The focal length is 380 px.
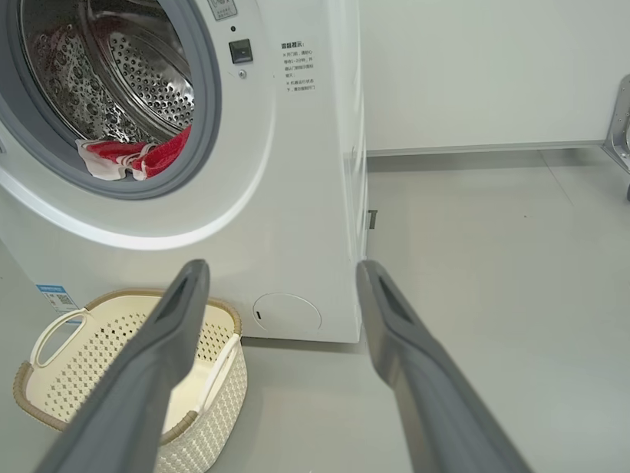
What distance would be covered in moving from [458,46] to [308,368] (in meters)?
0.760

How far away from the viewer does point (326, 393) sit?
54.9cm

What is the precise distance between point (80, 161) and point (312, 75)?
0.354 m

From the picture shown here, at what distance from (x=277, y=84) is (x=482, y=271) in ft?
1.785

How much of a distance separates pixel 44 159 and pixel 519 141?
1.005 m

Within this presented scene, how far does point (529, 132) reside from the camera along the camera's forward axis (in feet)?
3.183

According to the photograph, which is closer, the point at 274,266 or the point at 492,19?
the point at 274,266

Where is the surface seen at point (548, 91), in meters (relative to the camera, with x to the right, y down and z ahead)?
(0.513, -0.319, 0.914)

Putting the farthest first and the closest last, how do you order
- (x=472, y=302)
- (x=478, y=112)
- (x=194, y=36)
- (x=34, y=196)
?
(x=478, y=112)
(x=472, y=302)
(x=34, y=196)
(x=194, y=36)

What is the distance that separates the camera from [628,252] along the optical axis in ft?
2.437

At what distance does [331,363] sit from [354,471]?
0.169 metres

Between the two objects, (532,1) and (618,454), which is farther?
(532,1)

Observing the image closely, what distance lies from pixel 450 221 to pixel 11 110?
0.832 m

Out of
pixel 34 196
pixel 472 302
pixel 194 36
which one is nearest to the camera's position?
pixel 194 36

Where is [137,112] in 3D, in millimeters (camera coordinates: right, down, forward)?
(-315, -221, 649)

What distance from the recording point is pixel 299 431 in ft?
1.650

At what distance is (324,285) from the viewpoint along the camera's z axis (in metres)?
0.532

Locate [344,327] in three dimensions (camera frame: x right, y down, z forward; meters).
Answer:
(0.043, 0.140, 0.577)

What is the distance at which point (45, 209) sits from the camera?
1.693 feet

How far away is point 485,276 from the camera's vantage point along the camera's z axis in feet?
2.391

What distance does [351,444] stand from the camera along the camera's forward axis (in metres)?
0.482

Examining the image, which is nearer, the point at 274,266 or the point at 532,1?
the point at 274,266

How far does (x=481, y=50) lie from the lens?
2.904 ft
